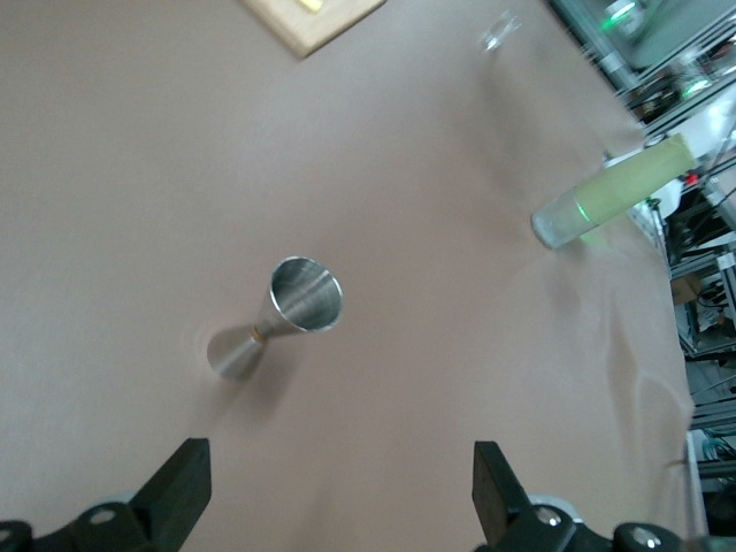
### Need depth of the surface at <67, 487> from the camera. Reply in plain English.
The z-distance from the camera to the surface at <67, 487> is 24.7 centimetres.

### is the surface at <358, 97> closer than 100 centimetres to the camera
yes

### Guess how far the surface at <597, 86> is from the lens. Reply in plain English.
The distance from the camera to the surface at <597, 86> is 151.6 centimetres.

### Is it the surface at <120, 206> or the surface at <547, 213> that's closer to the camera? Reply in plain English.
Comparing how far the surface at <120, 206> and the surface at <547, 213> are from the camera, the nearer is the surface at <120, 206>.

### How far is the surface at <358, 97> from the surface at <591, 133>? Reply in plain English.
The actual distance between the surface at <358, 97> and the surface at <591, 133> is close to 88.8 centimetres.

